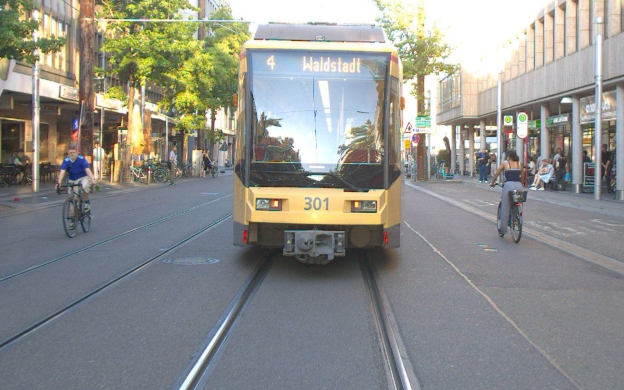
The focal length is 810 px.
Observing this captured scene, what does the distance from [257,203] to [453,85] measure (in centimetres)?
5002

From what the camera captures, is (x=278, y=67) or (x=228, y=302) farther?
(x=278, y=67)

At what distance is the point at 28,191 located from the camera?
96.7 feet

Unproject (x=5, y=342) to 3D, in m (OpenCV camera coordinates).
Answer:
(-2.59, 1.18, 7.10)

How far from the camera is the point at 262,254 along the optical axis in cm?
1268

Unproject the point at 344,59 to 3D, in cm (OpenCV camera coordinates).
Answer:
(44, -172, 1066)

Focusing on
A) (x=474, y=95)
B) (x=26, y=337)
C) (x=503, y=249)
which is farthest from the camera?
(x=474, y=95)

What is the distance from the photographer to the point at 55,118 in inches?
1545

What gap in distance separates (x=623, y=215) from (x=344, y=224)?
1291cm

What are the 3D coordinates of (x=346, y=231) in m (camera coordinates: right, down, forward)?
(0.46, 0.45, 10.66)

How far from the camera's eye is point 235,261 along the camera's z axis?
39.3 feet

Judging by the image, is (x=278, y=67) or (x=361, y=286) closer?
(x=361, y=286)

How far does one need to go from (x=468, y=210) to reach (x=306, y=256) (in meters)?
15.8

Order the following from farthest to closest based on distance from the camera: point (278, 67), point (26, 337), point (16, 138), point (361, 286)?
point (16, 138) → point (278, 67) → point (361, 286) → point (26, 337)

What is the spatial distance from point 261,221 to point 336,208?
0.94 metres

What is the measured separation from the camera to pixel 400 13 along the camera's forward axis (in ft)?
157

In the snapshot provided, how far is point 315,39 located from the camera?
11021 millimetres

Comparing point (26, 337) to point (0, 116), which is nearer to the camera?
point (26, 337)

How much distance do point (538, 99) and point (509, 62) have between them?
754 centimetres

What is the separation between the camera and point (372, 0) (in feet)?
161

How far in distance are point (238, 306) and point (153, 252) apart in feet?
16.4

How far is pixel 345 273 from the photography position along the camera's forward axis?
10.6m

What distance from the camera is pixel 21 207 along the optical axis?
73.4ft
